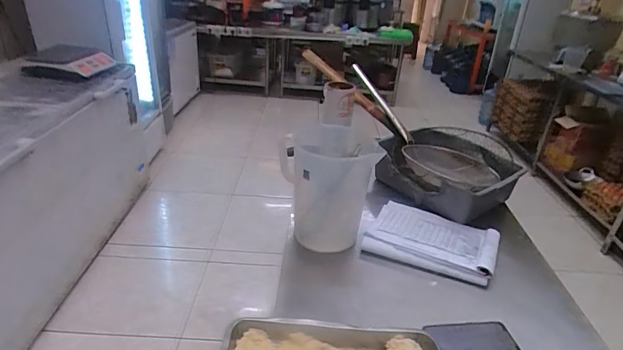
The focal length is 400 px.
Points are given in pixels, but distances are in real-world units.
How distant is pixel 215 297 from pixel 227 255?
39.1cm

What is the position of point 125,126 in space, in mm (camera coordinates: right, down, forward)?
(-1164, -306, 2499)

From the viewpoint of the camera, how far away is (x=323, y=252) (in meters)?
1.022

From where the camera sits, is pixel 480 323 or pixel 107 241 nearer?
pixel 480 323

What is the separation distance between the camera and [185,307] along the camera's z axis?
2.014m

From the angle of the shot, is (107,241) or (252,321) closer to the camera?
(252,321)

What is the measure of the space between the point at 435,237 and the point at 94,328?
1666mm

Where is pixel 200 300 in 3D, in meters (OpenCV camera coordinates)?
(-0.568, 0.641, 2.044)

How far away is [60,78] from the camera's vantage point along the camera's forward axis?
2.296 meters

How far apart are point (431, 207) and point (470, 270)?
33.4cm

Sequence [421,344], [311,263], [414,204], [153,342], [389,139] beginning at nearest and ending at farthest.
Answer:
[421,344] → [311,263] → [414,204] → [389,139] → [153,342]

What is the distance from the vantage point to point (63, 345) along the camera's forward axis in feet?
5.839

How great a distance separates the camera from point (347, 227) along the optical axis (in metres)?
1.020

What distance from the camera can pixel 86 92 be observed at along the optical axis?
2250 millimetres

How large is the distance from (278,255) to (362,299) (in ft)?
5.036

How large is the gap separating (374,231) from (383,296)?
225mm

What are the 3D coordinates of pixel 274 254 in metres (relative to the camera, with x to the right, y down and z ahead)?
(-0.222, 0.476, 2.384)

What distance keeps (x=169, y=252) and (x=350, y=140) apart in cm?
170.2

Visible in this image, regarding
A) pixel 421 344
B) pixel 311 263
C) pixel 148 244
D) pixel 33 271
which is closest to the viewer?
pixel 421 344

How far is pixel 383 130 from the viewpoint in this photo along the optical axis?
4.713 ft

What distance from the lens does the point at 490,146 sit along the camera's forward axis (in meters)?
1.407

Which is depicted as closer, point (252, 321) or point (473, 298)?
point (252, 321)

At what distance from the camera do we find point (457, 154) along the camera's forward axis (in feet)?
4.453
